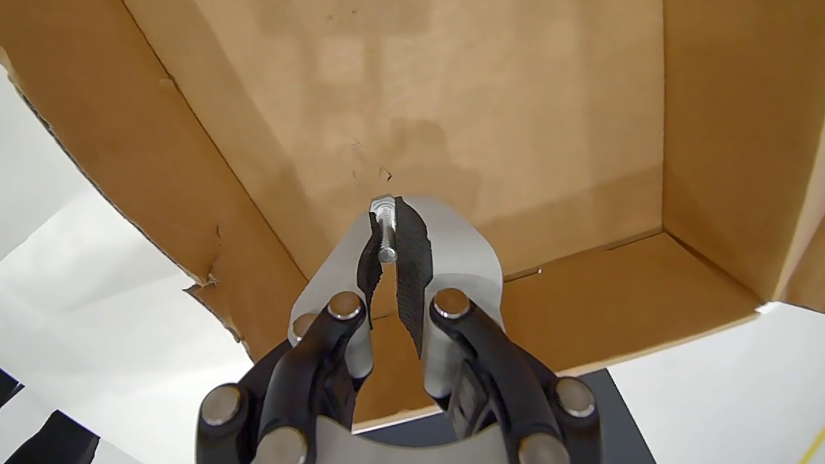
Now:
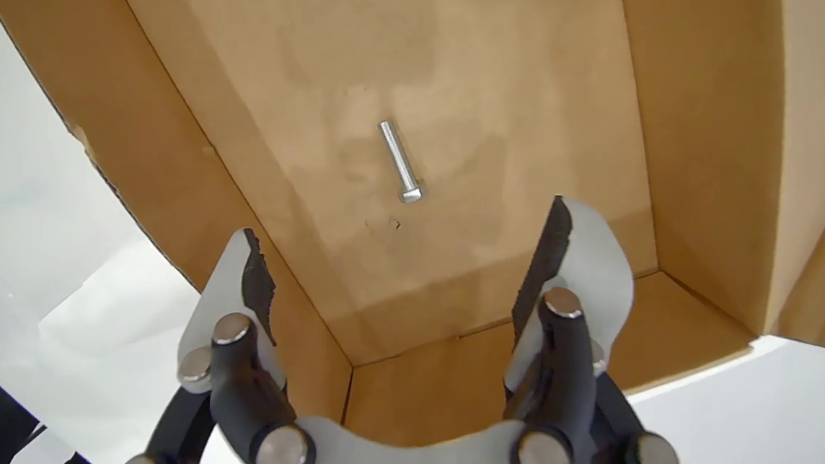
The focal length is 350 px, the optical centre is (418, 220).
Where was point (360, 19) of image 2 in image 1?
out of view
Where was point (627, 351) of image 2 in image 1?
[626, 314]
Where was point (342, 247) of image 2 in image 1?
[324, 199]
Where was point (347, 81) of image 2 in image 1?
[327, 2]
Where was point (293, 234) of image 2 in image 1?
[269, 183]
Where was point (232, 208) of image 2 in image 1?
[196, 151]
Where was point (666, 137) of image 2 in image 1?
[689, 84]
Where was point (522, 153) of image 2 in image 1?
[527, 97]
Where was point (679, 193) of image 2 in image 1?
[696, 149]
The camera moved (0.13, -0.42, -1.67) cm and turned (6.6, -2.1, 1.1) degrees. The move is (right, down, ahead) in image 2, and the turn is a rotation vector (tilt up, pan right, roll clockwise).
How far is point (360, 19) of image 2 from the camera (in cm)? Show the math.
In image 1: out of view, so can't triangulate
Estimated depth ≈ 15.0 cm
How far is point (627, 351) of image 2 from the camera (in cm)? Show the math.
In image 1: (626, 314)
Lens distortion: too large to triangulate
Estimated depth ≈ 16.8 cm
